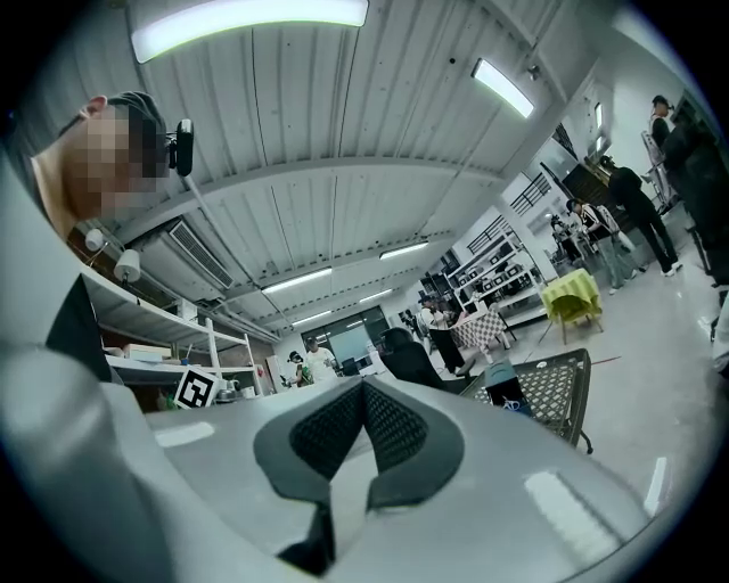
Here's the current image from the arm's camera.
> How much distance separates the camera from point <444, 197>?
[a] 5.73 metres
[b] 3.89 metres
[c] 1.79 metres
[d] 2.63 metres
d
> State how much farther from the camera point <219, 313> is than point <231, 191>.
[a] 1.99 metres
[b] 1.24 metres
b
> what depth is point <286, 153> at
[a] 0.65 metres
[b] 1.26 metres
b
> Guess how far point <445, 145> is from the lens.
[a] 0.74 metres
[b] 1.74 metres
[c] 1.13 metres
b
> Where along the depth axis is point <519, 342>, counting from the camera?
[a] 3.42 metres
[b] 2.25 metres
b
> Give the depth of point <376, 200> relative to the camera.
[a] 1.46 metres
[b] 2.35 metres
b
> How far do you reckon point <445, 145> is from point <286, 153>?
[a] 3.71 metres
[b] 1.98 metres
b
